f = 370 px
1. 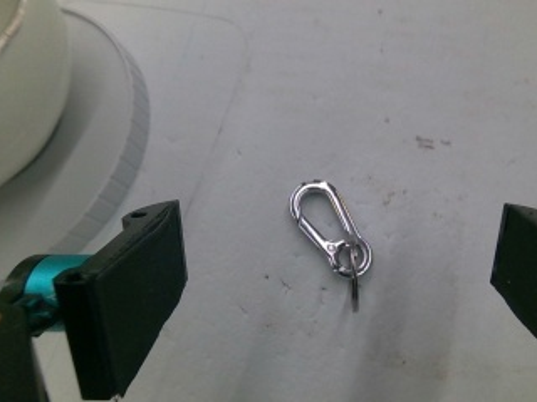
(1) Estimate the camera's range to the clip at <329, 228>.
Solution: 15.9 cm.
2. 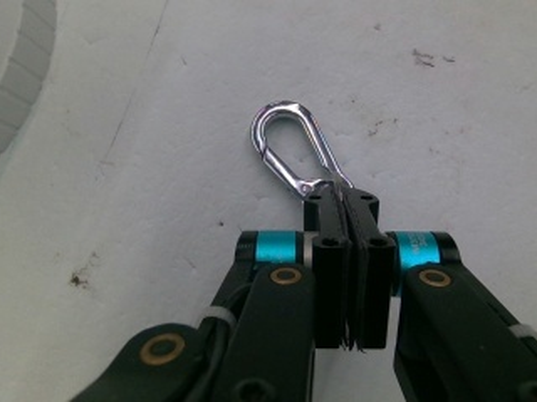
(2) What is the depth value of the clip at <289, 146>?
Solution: 12.8 cm.
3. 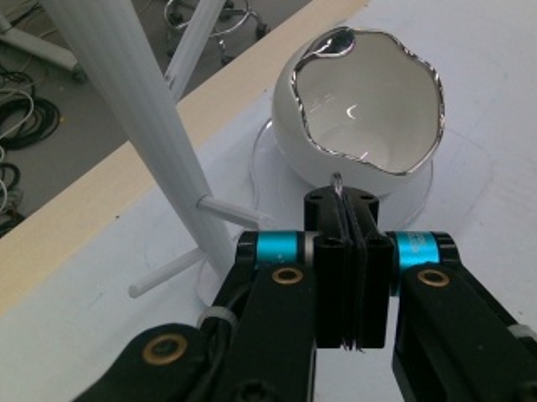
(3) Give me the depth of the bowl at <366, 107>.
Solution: 31.5 cm.
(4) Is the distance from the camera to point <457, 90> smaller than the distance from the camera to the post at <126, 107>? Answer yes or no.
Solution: No.
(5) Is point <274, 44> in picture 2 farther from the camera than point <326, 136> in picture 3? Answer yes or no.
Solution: No.
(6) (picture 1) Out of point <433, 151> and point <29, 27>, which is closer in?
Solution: Point <29, 27>.
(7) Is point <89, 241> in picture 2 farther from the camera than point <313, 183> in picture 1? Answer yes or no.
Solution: No.
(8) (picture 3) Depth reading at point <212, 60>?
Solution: 139.5 cm.
